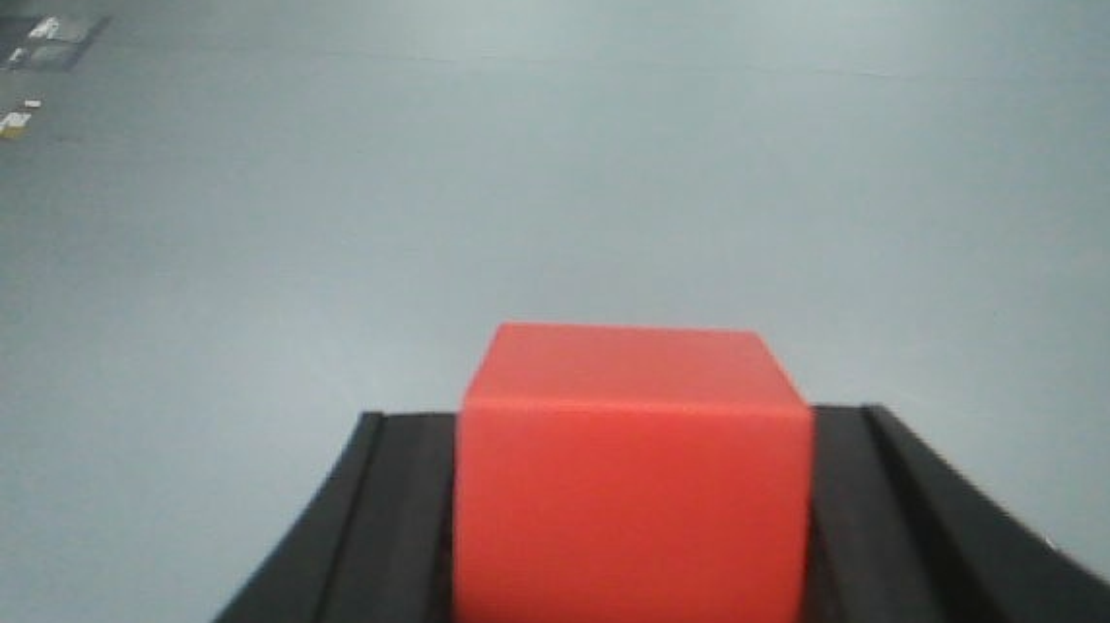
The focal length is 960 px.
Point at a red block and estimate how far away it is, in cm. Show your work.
Location: (635, 460)
Opposite edges: (455, 518), (806, 518)
Span in pixels = 806 - 455 = 351 px
Physical span ≈ 3.2 cm
Distance from the camera = focal length * physical span / span in pixels = 960 * 3.2 / 351 = 8.8 cm
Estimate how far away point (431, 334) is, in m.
1.299
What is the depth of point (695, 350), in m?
0.106
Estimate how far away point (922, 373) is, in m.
1.174
